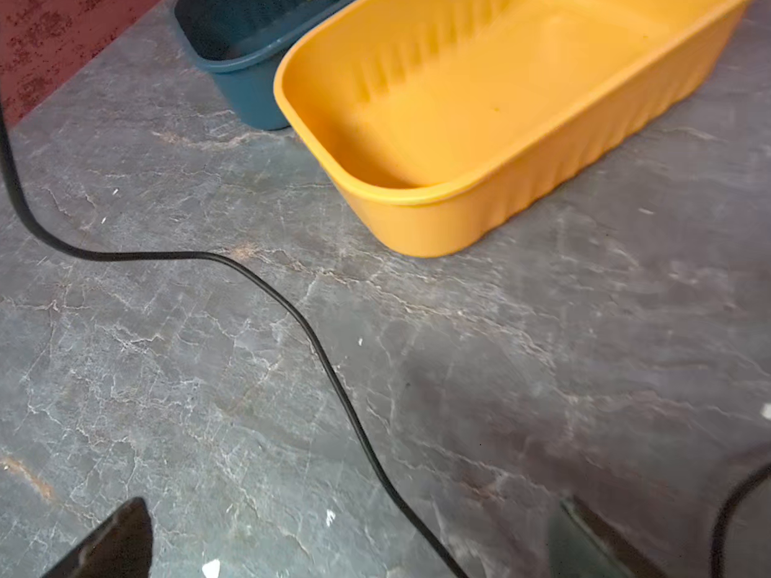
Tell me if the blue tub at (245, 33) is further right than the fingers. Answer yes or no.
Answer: No
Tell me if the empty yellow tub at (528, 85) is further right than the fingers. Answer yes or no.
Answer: Yes
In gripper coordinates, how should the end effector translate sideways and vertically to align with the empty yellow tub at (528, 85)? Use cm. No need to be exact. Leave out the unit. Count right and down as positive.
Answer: (13, -7)
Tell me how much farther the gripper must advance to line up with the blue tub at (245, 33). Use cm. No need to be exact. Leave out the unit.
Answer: 40
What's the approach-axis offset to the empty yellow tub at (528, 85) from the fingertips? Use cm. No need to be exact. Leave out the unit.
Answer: 24
